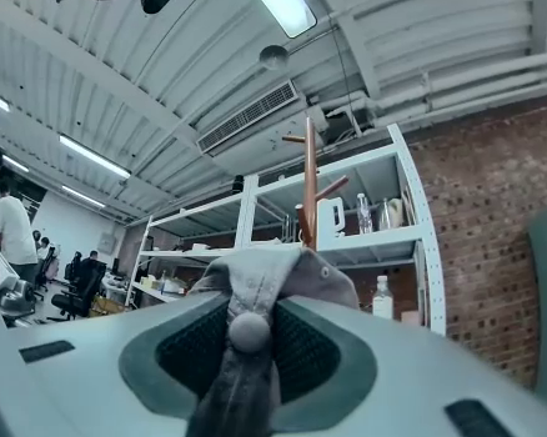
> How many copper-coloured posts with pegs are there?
There is one copper-coloured post with pegs.
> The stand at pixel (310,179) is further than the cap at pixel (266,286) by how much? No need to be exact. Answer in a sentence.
The camera's distance to the stand at pixel (310,179) is greater than its distance to the cap at pixel (266,286) by 39 cm.
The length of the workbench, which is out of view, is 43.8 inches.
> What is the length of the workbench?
43.8 inches
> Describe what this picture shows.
A gripper holds a greyish fabric cap near a copper-coloured pegged stand, with white metal shelves, a brick wall and a few people in a workspace behind.
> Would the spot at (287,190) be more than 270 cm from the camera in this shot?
No
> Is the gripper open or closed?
Closed on some fabric
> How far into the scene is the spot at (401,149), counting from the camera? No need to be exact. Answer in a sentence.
Measured from the camera, the spot at (401,149) is 80 cm away.
